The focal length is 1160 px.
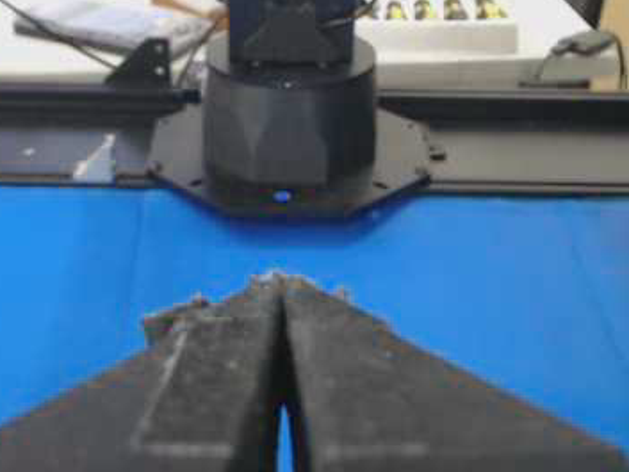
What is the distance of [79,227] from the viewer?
0.753 metres

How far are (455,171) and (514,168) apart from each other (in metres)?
0.045

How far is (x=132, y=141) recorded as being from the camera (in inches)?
34.34

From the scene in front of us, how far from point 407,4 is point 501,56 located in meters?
0.118

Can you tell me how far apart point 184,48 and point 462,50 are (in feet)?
0.913

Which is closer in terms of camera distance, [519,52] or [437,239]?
[437,239]

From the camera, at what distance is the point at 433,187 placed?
80.9 centimetres

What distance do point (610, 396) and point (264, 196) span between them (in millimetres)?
263

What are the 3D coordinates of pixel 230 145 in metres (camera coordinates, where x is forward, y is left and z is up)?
(0.777, 0.056, 0.061)

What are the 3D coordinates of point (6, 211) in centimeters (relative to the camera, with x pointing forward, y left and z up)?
(77.0, 20.6, 1.7)

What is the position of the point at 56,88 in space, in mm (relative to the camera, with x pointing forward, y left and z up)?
(926, 207, 119)

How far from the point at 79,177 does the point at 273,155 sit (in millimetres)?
139

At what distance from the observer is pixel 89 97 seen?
3.013ft

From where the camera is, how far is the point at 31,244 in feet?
2.399

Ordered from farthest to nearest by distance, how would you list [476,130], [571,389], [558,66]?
[558,66], [476,130], [571,389]

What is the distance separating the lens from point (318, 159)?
0.774 m

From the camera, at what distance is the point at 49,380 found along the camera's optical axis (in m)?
0.612

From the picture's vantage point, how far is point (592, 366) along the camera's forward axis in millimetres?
645

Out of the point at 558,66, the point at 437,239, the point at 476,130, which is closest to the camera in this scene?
the point at 437,239

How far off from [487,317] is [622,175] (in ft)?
0.752

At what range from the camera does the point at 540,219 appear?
78.6 centimetres

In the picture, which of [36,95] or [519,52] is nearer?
[36,95]

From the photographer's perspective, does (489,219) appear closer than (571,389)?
No
